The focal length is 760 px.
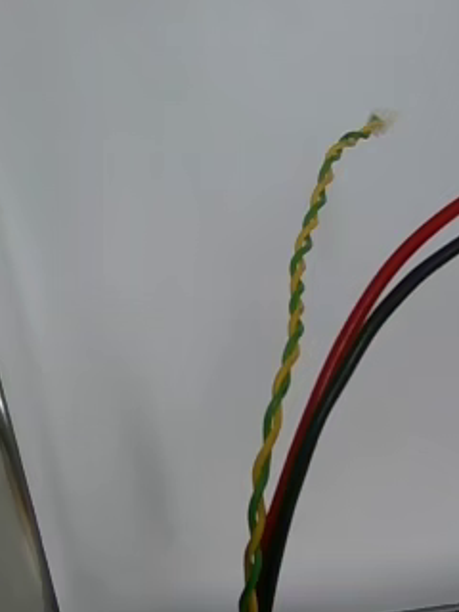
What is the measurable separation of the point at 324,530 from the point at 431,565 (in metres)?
0.033

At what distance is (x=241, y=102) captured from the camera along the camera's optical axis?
18.8 cm

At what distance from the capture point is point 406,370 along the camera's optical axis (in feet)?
0.655

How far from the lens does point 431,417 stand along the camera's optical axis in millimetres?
202

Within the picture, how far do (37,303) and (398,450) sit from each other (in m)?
0.104

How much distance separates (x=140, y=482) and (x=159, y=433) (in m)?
0.016

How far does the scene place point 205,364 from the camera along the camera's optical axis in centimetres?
20.0

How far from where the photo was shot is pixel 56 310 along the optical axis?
198 millimetres

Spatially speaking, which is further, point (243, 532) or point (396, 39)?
point (243, 532)

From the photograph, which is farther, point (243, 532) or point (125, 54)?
point (243, 532)

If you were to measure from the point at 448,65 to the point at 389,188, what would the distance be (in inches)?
1.22

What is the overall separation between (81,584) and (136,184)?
0.114 m

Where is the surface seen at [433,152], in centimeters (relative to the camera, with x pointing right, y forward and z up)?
(5.0, 19.0, 3.7)

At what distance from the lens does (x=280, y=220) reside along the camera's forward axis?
7.61 inches

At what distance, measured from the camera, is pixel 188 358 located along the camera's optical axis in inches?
7.86

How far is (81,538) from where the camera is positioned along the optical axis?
20.9 cm

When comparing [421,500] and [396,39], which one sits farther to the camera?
[421,500]

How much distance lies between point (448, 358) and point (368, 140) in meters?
0.060

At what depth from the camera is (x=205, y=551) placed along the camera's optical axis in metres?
0.210

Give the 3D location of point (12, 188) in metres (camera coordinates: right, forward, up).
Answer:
(-0.054, 0.192, 0.029)

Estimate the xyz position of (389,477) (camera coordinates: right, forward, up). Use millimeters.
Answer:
(44, 205, -48)
